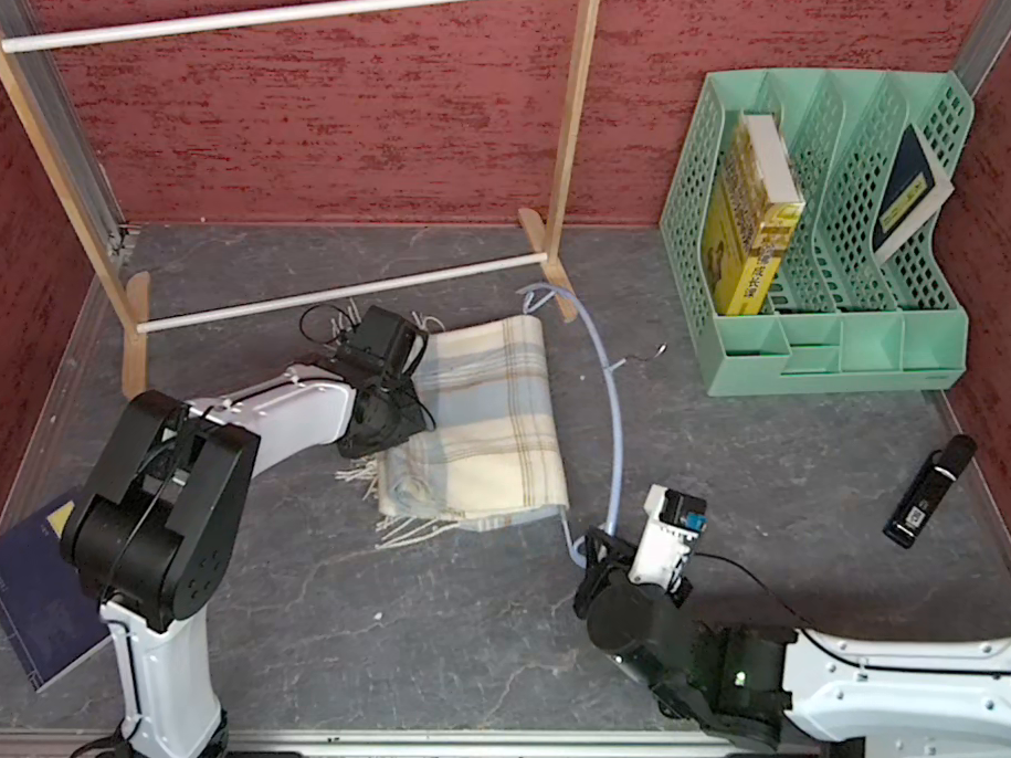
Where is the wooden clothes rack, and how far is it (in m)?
(140, 328), 1.087 m
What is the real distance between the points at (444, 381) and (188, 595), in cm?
53.4
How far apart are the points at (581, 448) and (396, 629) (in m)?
0.31
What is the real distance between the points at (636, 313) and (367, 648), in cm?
57.2
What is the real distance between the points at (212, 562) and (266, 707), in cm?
36.8
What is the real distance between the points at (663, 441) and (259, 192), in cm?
69.6
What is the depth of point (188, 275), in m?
1.18
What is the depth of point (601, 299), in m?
1.15
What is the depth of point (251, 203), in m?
1.24
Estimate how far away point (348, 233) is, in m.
1.24
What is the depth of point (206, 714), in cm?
64.7
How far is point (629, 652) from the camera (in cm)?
61.1
